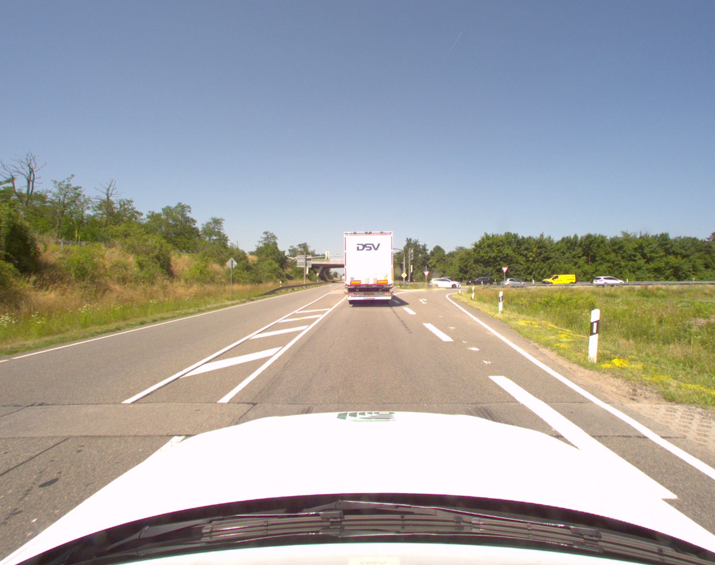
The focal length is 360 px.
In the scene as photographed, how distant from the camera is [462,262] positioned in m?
72.4

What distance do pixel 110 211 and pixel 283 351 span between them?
42116 millimetres

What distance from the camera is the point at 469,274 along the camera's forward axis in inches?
2821

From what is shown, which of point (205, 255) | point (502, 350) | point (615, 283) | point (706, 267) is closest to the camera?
point (502, 350)

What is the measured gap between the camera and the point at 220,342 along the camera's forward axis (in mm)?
8723

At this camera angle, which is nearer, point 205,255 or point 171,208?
point 205,255

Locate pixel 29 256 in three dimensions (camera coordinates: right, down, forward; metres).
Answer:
(-15.80, -1.22, 17.29)

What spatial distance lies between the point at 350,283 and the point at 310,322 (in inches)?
252

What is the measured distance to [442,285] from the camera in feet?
172

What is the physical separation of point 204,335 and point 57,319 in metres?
5.27

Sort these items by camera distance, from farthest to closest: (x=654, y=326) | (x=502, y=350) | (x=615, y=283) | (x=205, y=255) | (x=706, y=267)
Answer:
(x=706, y=267) → (x=615, y=283) → (x=205, y=255) → (x=654, y=326) → (x=502, y=350)

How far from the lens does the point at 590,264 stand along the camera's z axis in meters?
69.2

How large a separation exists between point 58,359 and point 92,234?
3730 centimetres

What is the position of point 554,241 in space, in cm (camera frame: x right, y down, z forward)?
(4037, -833, 7200)

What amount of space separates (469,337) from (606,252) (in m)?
74.7

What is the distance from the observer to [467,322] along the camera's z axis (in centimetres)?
1203

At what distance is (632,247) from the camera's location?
69.1 m

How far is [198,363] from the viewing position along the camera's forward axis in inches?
259

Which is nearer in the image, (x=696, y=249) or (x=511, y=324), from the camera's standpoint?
(x=511, y=324)

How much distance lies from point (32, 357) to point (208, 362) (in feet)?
13.0

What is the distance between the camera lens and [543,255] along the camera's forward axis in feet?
221

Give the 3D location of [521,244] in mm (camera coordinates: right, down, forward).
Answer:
(33298, -7601, 71217)

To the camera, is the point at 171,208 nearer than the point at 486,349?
No
